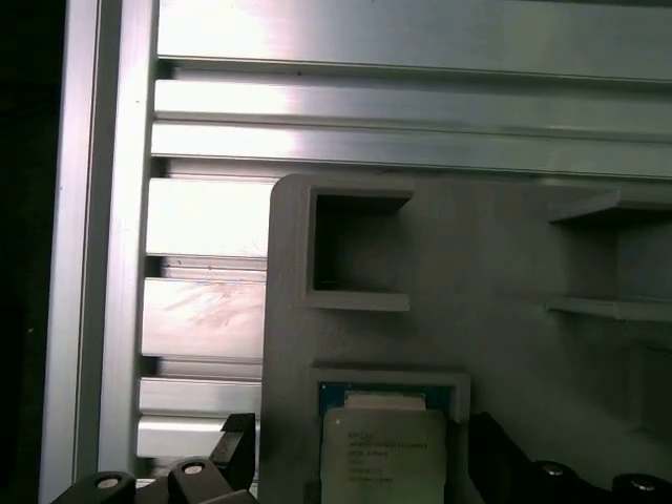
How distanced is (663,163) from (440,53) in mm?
102

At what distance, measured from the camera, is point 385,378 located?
0.147 m

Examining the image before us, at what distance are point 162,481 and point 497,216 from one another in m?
0.140

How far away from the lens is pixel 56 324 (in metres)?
0.164

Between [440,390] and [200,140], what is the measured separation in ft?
0.437

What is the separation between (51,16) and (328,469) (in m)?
1.288

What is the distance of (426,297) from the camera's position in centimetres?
16.0

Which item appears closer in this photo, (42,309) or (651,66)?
(651,66)

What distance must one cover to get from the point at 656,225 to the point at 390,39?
12.0cm

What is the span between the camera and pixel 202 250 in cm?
16.7

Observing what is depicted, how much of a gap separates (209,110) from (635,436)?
0.211m

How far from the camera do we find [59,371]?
0.164 m

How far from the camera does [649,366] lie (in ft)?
0.503

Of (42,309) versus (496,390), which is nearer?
(496,390)

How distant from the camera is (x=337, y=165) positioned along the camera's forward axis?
168mm

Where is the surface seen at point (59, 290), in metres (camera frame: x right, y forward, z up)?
(-0.110, 0.165, -0.014)

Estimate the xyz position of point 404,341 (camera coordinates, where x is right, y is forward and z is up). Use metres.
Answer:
(0.027, 0.159, -0.033)

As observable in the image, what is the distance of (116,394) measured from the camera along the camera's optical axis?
0.165m

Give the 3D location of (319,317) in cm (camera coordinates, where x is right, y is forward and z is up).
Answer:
(-0.5, 15.9, -2.3)

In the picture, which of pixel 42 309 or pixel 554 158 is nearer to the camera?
pixel 554 158

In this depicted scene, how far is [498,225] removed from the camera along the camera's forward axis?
16.1cm
